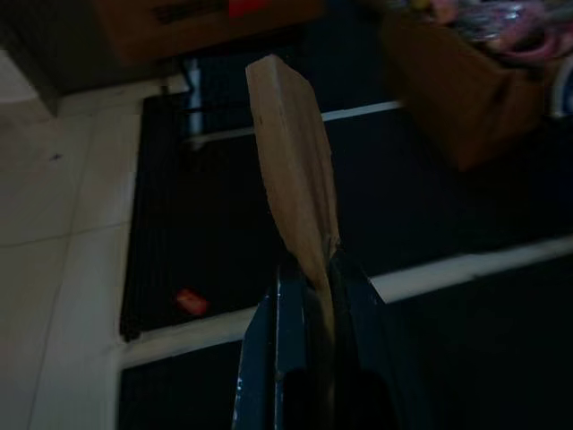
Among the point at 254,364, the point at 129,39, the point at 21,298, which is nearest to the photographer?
the point at 254,364

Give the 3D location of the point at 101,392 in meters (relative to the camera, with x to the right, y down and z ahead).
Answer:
(-0.390, 0.386, 0.766)

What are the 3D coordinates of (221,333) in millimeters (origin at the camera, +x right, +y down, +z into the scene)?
(-142, 271, 798)

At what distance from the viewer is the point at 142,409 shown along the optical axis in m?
0.730

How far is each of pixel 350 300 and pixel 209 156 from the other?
109.7 cm

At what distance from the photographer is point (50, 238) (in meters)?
1.016

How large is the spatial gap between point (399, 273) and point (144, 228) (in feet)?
2.190

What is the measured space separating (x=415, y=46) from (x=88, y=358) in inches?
43.10

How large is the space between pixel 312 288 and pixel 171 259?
2.930ft

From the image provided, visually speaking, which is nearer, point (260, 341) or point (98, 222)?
point (260, 341)

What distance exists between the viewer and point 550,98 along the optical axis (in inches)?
31.33

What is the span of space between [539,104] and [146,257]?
1.000 metres

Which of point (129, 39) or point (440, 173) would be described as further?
point (440, 173)

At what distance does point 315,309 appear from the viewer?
0.081 meters

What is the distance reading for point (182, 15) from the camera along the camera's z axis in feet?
2.295

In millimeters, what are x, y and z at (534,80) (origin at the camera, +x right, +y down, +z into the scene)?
(517, -270, 755)

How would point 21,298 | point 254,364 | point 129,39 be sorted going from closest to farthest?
point 254,364, point 129,39, point 21,298

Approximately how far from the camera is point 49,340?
2.792 feet

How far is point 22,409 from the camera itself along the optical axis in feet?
2.557

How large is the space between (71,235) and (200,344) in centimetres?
51.8

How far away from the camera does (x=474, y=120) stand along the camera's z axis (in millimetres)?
851

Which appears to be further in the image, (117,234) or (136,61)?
(117,234)

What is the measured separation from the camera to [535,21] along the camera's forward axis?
0.790 m
